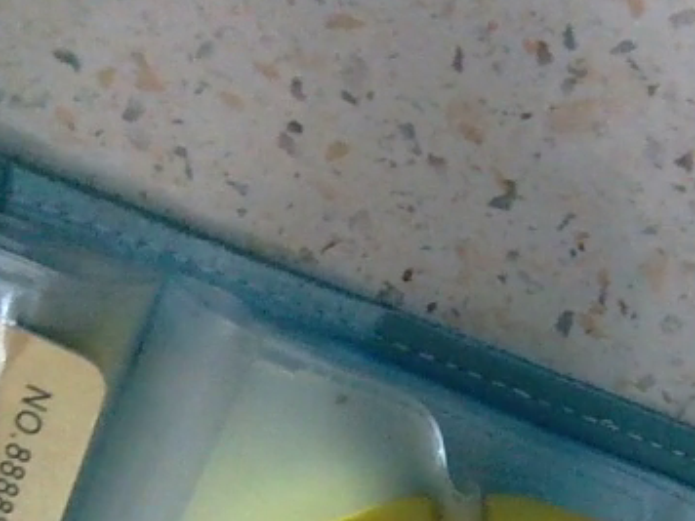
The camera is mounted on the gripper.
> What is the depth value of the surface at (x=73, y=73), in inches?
3.3
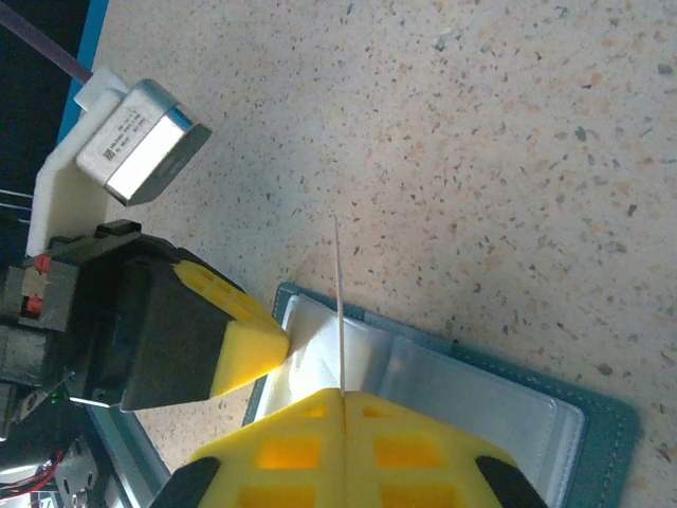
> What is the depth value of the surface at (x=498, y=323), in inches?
5.7
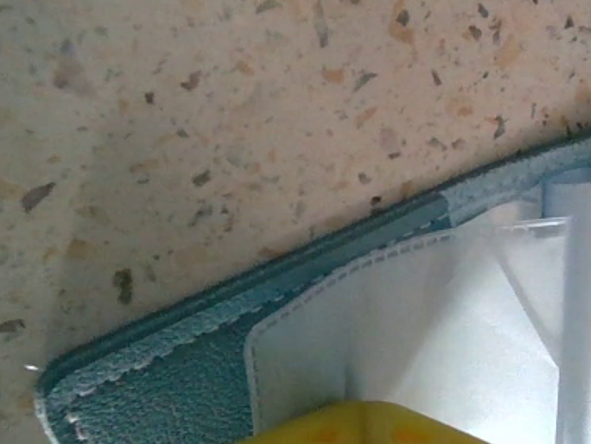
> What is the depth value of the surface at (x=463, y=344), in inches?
3.8
